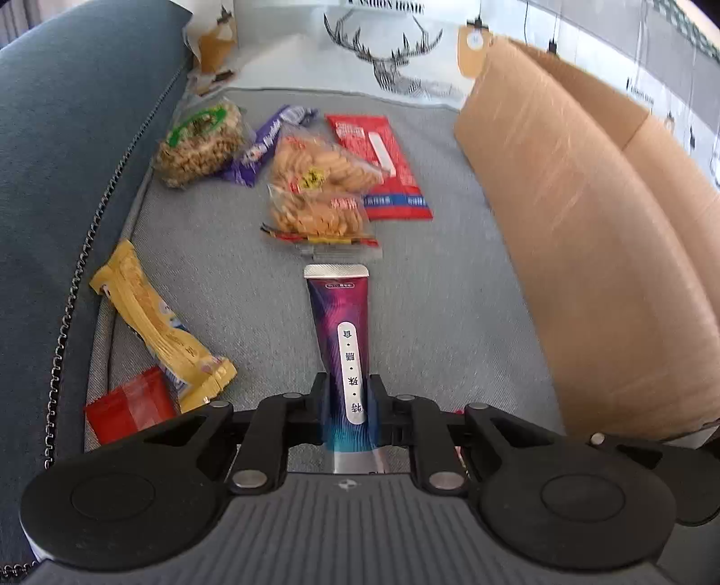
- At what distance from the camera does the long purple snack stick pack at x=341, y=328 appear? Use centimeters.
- Depth: 16.8 centimeters.
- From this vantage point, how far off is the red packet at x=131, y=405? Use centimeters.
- It's roughly 14.2 centimeters from the lens.
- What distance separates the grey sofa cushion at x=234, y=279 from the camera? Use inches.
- I'd say 7.8 inches.
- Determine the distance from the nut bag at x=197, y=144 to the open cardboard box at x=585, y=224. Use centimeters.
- That's roughly 27.5 centimeters.
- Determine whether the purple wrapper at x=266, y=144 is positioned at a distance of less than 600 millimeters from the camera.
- yes
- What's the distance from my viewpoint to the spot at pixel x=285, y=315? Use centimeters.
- I'd estimate 19.1 centimeters.
